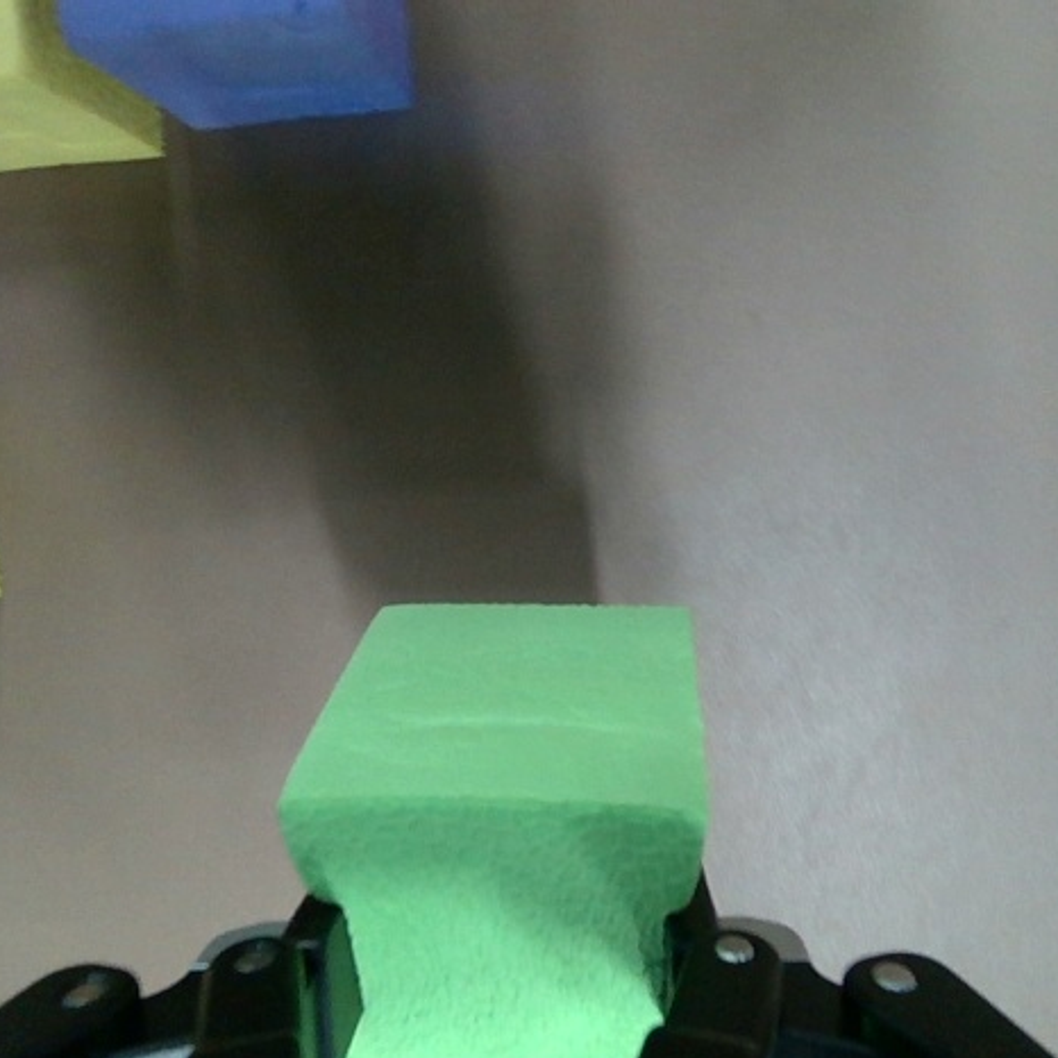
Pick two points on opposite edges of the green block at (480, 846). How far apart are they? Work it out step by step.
Physical size ≈ 5.8 cm
Edge pixels: (289, 846), (702, 846)
Size in the image = 702 - 289 = 413 px
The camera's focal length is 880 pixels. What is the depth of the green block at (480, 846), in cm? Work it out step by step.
Depth = focal length * physical size / size in the image = 880 * 5.8 / 413 = 12.4 cm
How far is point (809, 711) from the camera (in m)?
0.256
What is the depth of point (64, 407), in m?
0.254
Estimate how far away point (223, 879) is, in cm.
27.6
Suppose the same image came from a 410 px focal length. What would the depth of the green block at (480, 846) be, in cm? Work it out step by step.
Depth = focal length * physical size / size in the image = 410 * 5.8 / 413 = 5.8 cm
